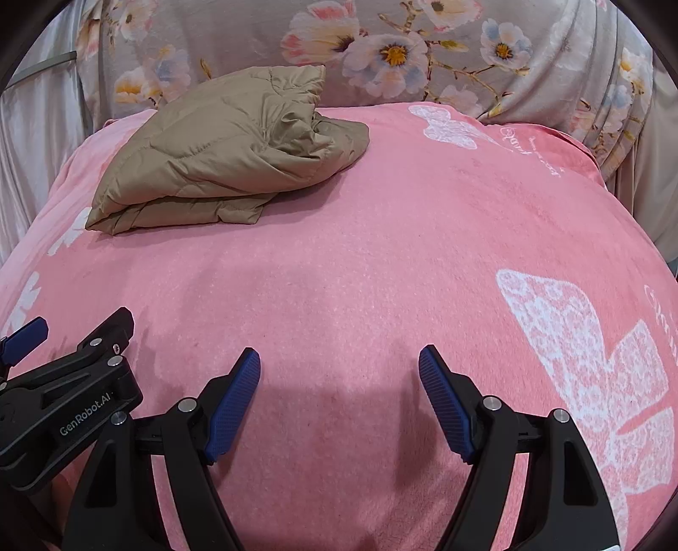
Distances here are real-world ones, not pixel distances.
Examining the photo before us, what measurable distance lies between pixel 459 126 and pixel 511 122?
0.815 ft

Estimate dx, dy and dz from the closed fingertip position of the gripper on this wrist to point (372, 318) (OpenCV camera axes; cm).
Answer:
(1.7, -1.7, 1.8)

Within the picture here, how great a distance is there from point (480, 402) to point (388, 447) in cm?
5.0

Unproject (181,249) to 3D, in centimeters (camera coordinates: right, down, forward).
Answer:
(-13.5, -3.0, 19.2)

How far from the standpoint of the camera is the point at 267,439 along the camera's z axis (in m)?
0.101

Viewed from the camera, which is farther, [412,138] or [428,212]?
[412,138]

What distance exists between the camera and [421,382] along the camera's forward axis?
111 millimetres

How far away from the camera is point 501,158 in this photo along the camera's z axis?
1.172ft

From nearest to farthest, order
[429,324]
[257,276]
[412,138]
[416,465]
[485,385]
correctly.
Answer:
[416,465]
[485,385]
[429,324]
[257,276]
[412,138]

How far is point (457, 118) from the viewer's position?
514mm

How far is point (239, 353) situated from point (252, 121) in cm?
20.5

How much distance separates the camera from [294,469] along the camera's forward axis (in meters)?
0.091

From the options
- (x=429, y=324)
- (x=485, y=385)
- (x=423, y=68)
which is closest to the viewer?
(x=485, y=385)

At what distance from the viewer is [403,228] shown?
0.675 ft

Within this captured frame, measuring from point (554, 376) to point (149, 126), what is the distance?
427mm

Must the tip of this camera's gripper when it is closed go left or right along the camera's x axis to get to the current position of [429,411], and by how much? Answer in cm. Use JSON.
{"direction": "right", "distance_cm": 4.2}

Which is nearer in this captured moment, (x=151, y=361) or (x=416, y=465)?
(x=416, y=465)

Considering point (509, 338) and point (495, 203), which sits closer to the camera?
point (509, 338)

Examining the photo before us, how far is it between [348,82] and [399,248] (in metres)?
0.563

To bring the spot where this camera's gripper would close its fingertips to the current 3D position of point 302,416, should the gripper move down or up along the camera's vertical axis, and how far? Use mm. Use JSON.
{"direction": "down", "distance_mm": 24}

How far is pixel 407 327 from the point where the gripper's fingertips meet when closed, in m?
0.041

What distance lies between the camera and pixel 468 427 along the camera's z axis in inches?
2.53

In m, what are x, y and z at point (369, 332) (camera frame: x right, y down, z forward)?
(0.016, 0.026, 0.141)

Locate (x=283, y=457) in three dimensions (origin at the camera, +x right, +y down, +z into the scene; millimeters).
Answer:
(-25, 76, 95)

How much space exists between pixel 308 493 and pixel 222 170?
208 millimetres

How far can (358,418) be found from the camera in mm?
109

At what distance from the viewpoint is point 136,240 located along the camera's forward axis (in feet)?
0.669
